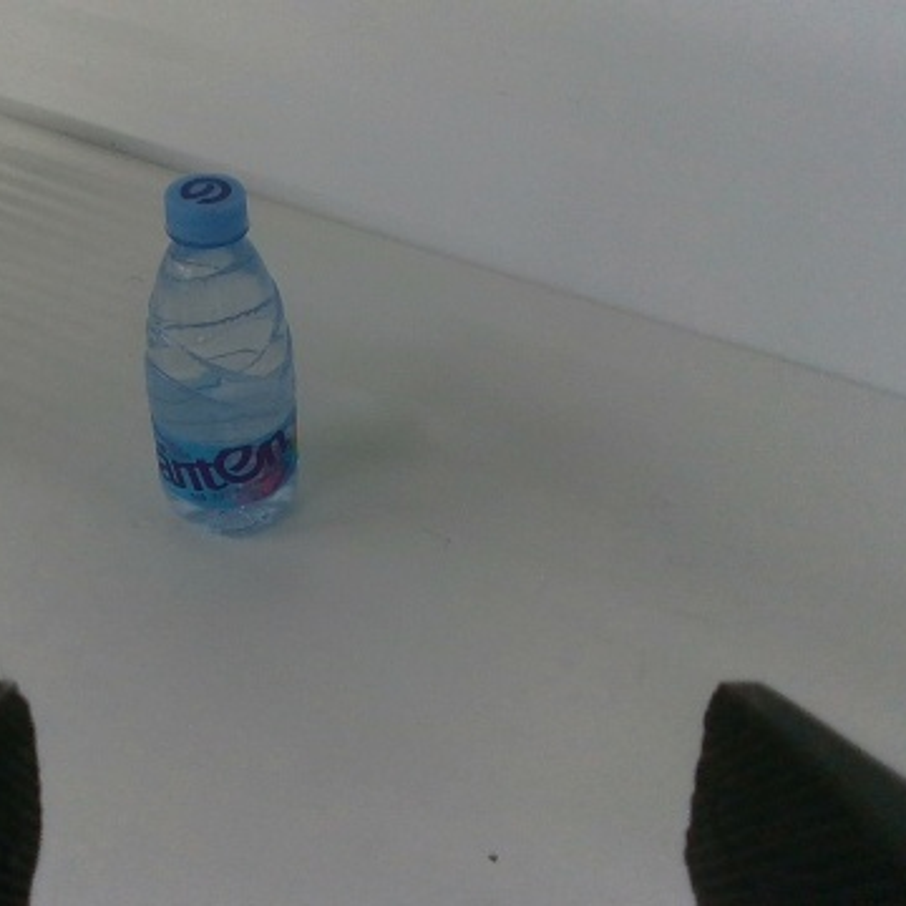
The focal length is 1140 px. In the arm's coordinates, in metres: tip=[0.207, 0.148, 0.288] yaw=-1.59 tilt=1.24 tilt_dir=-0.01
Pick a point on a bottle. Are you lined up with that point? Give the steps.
Bottle: at (222, 403)
Spot straight below the gripper: below the picture
Error right in the picture ≈ -0.050 m
Error up in the picture ≈ 0.304 m
Picture right, in the arm's axes = (cos(yaw), sin(yaw)) = (cos(-1.59), sin(-1.59)) = (-0.019, -1.000)
Picture up, in the arm's axes = (-sin(yaw), cos(yaw)) = (1.000, -0.019)
Move = error right × picture right + error up × picture up = -0.050 × (-0.019, -1.000) + 0.304 × (1.000, -0.019) = (0.305, 0.044) m
Target = tip + move = (0.207, 0.148) + (0.305, 0.044) = (0.512, 0.192) m
Distance to move = √(0.305² + 0.044²) = 0.308 m
Lined up (within 0.02 m)? 0.308 ≥ 0.02, so no
